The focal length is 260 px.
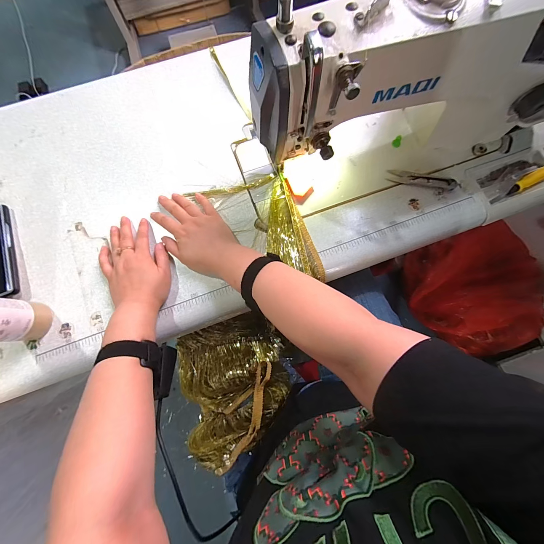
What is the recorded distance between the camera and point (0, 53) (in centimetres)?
158.2

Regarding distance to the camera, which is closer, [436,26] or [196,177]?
[436,26]

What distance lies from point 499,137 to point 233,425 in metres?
0.705

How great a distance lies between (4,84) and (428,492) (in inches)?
103.06

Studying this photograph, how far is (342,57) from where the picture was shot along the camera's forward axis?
9.57 inches

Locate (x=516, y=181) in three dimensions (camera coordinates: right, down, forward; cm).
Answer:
(43.7, -16.1, 45.6)

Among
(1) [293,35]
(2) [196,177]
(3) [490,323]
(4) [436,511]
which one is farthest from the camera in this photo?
(3) [490,323]

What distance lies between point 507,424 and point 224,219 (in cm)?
40.8

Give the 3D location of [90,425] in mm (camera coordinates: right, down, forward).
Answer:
(-177, 149, 249)

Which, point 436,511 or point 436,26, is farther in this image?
point 436,26

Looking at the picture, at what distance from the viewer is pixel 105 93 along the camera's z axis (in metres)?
0.497

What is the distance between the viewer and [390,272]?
3.695 ft

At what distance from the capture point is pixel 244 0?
1.435 meters

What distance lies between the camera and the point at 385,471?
211 millimetres

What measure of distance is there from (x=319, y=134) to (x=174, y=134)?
11.76 inches

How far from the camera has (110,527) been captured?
8.00 inches

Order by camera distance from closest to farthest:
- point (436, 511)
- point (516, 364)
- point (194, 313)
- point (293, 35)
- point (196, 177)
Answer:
point (436, 511) → point (293, 35) → point (194, 313) → point (196, 177) → point (516, 364)

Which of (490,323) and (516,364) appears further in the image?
(516,364)

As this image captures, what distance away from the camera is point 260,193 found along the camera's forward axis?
45.4cm

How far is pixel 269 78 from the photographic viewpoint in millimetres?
254

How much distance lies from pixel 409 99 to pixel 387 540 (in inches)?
16.58

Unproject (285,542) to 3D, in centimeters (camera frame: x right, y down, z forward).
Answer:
(1.0, 21.1, 19.9)

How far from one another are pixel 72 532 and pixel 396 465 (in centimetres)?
25.9
